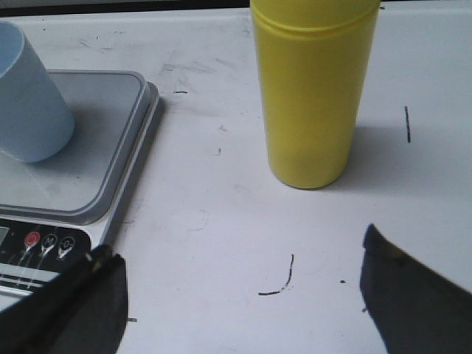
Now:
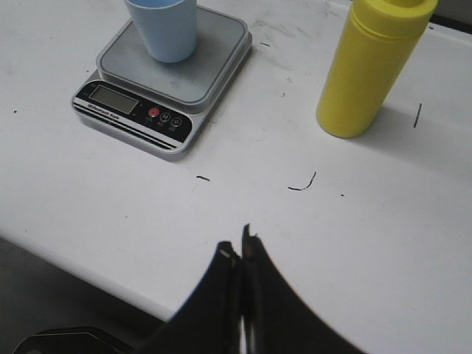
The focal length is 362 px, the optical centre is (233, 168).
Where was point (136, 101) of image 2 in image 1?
[6, 229]
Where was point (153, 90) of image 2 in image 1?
[22, 208]
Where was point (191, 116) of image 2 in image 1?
[88, 228]
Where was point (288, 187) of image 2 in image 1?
[259, 294]
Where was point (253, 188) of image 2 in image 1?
[206, 312]
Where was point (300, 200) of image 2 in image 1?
[283, 311]
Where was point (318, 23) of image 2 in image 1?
[241, 45]
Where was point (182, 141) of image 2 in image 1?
hidden
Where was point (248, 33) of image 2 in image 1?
[148, 85]
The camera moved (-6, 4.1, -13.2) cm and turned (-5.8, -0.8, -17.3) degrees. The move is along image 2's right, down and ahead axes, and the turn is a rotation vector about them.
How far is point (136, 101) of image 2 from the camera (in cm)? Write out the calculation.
Match in image 1: (6, 229)
Lens distortion: small
Corrected for the turn = (6, 229) rotated by (5.8, 0.8, 17.3) degrees = (11, 124)
Disparity in x = 11 − 136 = -125 px
Pixels from centre = 11 − 233 = -222 px
Depth = (focal length × move right − pixels from centre × move ahead) / disparity = (362 × (-6) − (-222) × (-13.2)) / (-125) = (-2172 − 2930.4) / (-125) = -5102.4 / (-125) = 40.8 cm
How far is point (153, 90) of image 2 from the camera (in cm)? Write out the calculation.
Match in image 1: (22, 208)
Lens distortion: small
Corrected for the turn = (22, 208) rotated by (5.8, 0.8, 17.3) degrees = (31, 108)
Disparity in x = 31 − 153 = -122 px
Pixels from centre = 31 − 233 = -202 px
Depth = (focal length × move right − pixels from centre × move ahead) / disparity = (362 × (-6) − (-202) × (-13.2)) / (-122) = (-2172 − 2666.4) / (-122) = -4838.4 / (-122) = 39.7 cm
